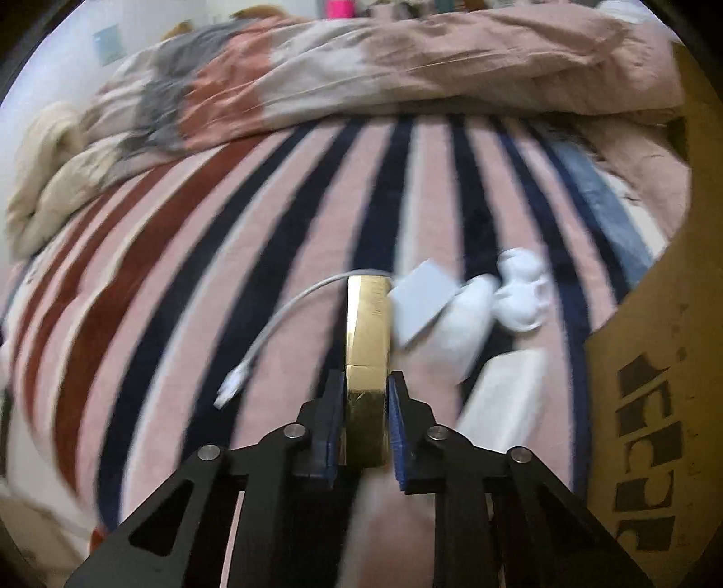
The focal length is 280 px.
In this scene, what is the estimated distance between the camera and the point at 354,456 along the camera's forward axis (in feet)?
0.356

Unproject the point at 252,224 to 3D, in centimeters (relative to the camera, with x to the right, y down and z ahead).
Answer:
(-8.7, -6.8, 20.5)

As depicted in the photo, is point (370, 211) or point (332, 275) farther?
point (370, 211)

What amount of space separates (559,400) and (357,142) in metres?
0.308

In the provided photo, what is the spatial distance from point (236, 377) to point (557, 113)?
601mm

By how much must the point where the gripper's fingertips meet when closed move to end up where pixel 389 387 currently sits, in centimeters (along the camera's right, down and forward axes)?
(1.1, -0.4, -1.8)

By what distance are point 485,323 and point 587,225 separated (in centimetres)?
17.7

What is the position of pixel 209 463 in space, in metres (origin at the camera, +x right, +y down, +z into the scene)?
(-0.042, 0.043, 0.060)

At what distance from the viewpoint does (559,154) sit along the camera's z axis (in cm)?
26.1

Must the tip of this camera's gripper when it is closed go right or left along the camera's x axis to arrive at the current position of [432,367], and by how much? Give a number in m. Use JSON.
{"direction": "right", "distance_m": 0.035}

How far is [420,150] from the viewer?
259 millimetres

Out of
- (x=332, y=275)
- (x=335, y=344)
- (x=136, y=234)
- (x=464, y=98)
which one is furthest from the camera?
(x=464, y=98)

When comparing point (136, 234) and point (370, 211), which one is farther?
point (136, 234)

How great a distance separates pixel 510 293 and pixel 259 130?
38.2cm

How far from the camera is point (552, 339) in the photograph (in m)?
0.134

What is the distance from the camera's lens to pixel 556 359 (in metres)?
0.127

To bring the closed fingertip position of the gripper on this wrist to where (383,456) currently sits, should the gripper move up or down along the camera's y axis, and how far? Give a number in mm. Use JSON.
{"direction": "down", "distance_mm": 28}

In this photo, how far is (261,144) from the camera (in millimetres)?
306

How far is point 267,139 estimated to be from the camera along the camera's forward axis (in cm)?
31.3

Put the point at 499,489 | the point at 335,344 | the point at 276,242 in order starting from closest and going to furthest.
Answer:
the point at 499,489 → the point at 335,344 → the point at 276,242

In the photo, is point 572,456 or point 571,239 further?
point 571,239

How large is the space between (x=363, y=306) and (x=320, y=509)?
3.84 inches

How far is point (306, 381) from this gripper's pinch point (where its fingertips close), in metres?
0.029

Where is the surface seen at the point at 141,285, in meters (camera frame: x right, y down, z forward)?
(-0.185, -0.020, 0.181)

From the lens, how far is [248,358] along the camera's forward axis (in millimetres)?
144

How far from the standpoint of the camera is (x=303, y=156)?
10.52 inches

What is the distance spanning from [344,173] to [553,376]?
0.232 meters
